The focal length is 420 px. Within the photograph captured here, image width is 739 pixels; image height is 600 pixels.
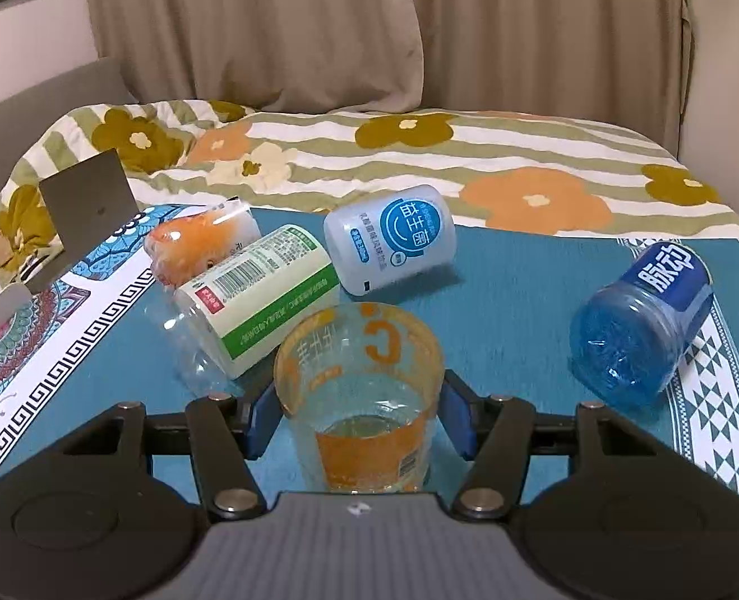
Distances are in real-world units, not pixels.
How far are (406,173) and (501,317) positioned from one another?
64.7 cm

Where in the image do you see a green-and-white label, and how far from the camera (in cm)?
(250, 305), 21.4 cm

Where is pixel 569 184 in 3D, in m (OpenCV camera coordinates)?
(0.407, -0.230, 0.756)

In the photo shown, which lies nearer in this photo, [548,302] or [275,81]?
[548,302]

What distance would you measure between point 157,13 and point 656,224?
1.721 metres

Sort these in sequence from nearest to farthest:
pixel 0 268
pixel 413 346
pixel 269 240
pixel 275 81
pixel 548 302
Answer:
pixel 413 346 → pixel 269 240 → pixel 548 302 → pixel 0 268 → pixel 275 81

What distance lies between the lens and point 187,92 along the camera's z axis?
1.400 meters

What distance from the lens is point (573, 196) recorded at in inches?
28.34

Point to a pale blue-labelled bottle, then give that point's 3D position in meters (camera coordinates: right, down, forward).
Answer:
[391,237], at (0.013, -0.038, 0.254)

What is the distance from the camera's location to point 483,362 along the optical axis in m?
0.233

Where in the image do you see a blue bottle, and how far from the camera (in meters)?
(637, 321), 0.168 meters

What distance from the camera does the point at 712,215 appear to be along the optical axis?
0.584m

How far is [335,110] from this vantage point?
4.403 ft

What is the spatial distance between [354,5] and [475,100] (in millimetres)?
503

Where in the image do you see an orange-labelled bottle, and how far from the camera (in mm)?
[200,243], 279 mm

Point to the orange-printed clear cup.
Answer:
(360, 400)

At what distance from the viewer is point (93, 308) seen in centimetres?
30.8

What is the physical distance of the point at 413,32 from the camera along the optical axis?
1.025 m

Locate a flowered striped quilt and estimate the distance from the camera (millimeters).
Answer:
(407, 153), 920 millimeters

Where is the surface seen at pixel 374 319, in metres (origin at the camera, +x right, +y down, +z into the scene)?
(0.002, 0.006, 0.137)

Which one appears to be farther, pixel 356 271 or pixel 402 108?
pixel 402 108

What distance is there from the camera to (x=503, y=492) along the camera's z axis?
0.198 ft

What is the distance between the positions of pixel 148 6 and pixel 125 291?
5.041 feet
